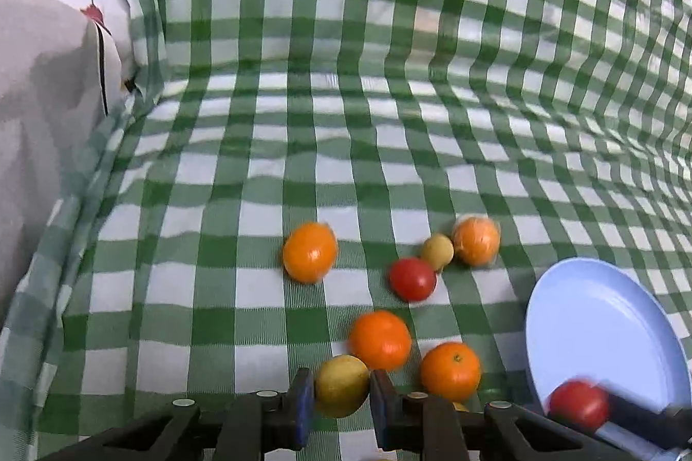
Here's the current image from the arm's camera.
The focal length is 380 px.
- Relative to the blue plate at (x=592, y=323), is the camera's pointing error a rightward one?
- No
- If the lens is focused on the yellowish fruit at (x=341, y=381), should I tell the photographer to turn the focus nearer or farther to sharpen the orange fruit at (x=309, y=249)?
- Farther
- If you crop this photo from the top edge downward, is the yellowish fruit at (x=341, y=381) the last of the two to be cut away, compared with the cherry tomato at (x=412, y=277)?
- Yes
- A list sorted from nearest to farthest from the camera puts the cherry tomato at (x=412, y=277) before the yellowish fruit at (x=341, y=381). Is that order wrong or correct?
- Wrong
